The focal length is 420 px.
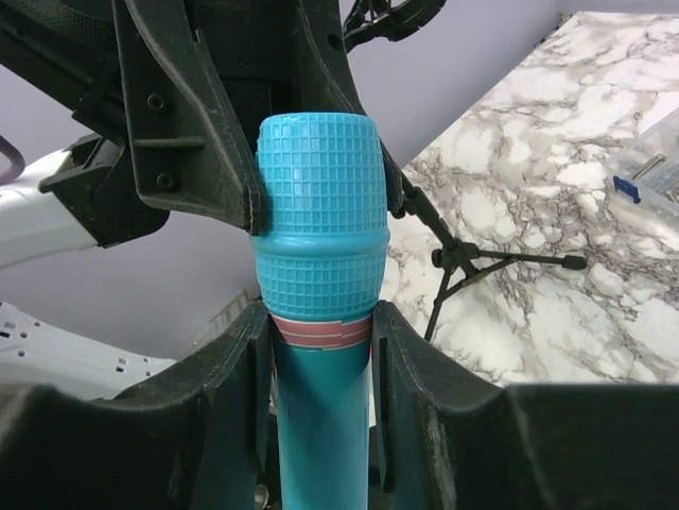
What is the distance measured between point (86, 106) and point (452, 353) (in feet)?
1.286

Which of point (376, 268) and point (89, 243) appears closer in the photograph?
point (376, 268)

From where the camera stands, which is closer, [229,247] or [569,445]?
[569,445]

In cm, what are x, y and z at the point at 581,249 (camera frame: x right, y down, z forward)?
(24.9, -0.9, 42.9)

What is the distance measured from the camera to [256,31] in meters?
0.175

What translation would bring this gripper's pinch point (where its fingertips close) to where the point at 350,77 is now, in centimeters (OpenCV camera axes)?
(0.9, -9.0, 1.4)

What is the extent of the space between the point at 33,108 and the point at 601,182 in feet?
2.291

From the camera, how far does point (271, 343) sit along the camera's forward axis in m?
0.127

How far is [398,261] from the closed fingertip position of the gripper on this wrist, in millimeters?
443

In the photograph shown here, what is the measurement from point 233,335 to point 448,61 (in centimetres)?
70.1

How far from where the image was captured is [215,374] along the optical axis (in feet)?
0.274

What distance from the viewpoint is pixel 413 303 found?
1.721 feet

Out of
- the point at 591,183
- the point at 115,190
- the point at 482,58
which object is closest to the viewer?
the point at 115,190

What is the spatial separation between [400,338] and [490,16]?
29.00 inches

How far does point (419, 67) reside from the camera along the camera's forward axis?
673mm

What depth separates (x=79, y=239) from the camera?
0.917ft

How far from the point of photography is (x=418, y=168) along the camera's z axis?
26.74 inches

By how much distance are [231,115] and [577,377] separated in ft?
1.210

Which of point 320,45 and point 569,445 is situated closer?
point 569,445

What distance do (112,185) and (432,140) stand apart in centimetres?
60.3

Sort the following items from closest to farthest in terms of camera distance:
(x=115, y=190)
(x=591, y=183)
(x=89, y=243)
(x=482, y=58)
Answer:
1. (x=115, y=190)
2. (x=89, y=243)
3. (x=591, y=183)
4. (x=482, y=58)

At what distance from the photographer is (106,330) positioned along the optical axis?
2.395 ft

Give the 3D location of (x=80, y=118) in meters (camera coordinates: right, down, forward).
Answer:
(-0.151, -0.080, 0.238)

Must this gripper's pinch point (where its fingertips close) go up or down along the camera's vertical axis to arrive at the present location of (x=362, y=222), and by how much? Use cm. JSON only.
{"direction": "up", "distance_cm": 3.0}

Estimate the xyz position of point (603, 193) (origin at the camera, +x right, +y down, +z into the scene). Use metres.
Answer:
(0.285, -0.069, 0.451)

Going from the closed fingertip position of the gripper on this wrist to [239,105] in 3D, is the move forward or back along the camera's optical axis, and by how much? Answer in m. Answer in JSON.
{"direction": "forward", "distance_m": 0.030}

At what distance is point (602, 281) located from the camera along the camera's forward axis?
1.308 ft
